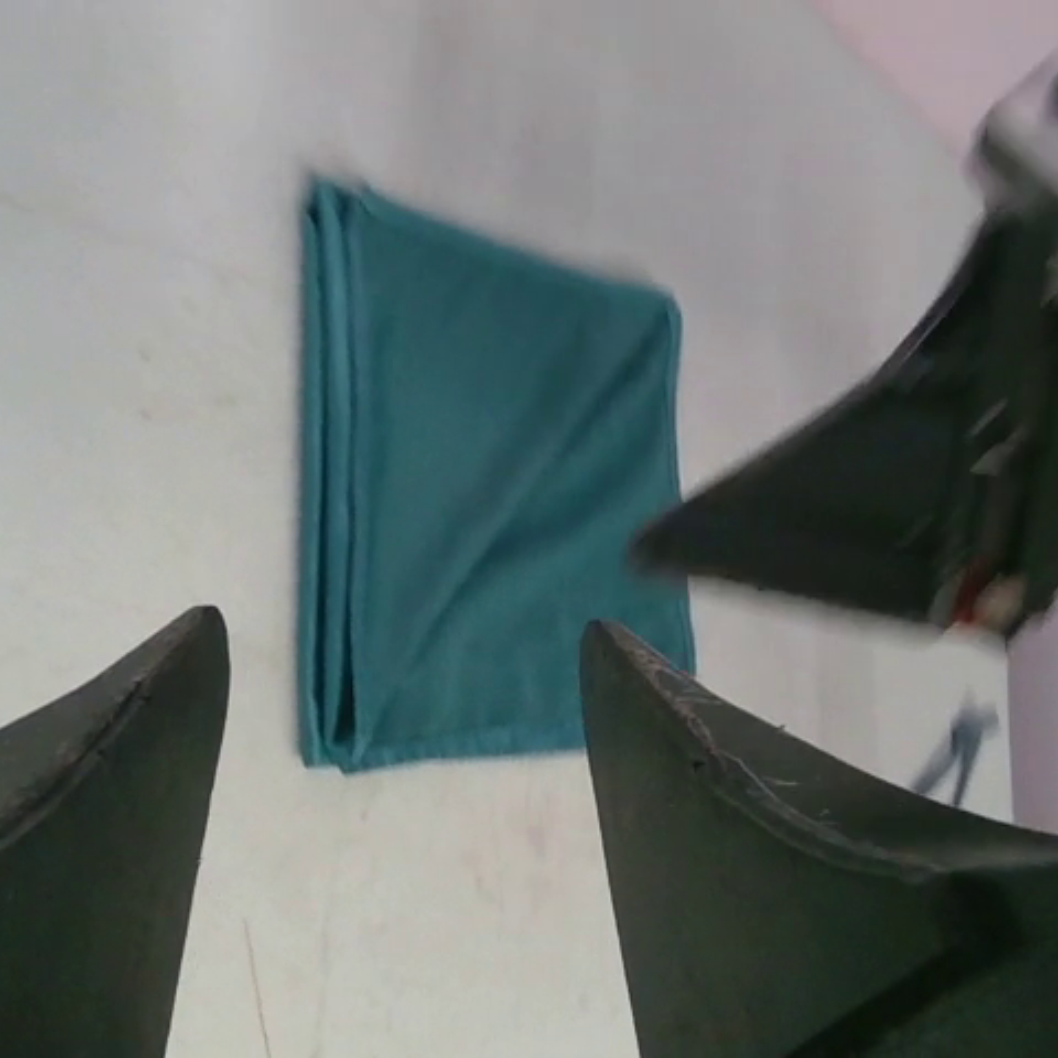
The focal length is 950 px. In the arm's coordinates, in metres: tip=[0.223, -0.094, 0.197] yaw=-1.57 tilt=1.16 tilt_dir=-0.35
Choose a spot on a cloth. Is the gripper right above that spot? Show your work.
Cloth: pixel (486, 358)
Spot straight below the gripper: (30, 668)
Offset right in the picture ≈ 0.194 m
Offset up in the picture ≈ 0.143 m
Picture right, in the arm's axes = (cos(yaw), sin(yaw)) = (cos(-1.57), sin(-1.57)) = (0.001, -1.000)
Picture up, in the arm's axes = (-sin(yaw), cos(yaw)) = (1.000, 0.001)
Move = offset right × picture right + offset up × picture up = 0.194 × (0.001, -1.000) + 0.143 × (1.000, 0.001) = (0.143, -0.194) m
New position = tip + move = (0.223, -0.094) + (0.143, -0.194) = (0.366, -0.288) m
Distance to move = √(0.143² + (-0.194)²) = 0.241 m
Lined up (within 0.02 m)? 0.241 ≥ 0.02, so no
